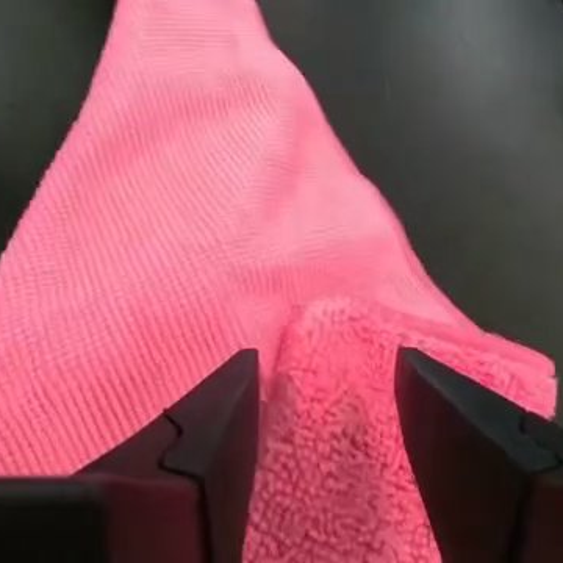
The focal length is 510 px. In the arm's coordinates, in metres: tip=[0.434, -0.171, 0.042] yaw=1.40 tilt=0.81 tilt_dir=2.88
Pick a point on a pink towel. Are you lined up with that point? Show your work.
Pink towel: pixel (330, 393)
Spot straight below the gripper: (325, 384)
Gap right in the image: about 0.002 m
Gap up in the image: about -0.002 m
Image right, in the arm's axes = (cos(yaw), sin(yaw)) = (cos(1.40), sin(1.40)) = (0.170, 0.985)
Image up, in the arm's axes = (-sin(yaw), cos(yaw)) = (-0.985, 0.170)
Move = gap right * image right + gap up * image up = 0.002 * (0.170, 0.985) + (-0.002) * (-0.985, 0.170) = (0.002, 0.002) m
Target = tip + move = (0.434, -0.171) + (0.002, 0.002) = (0.436, -0.169) m
Distance to move = sqrt(0.002^2 + 0.002^2) = 0.003 m
Lined up (within 0.02 m)? 0.003 < 0.02, so yes
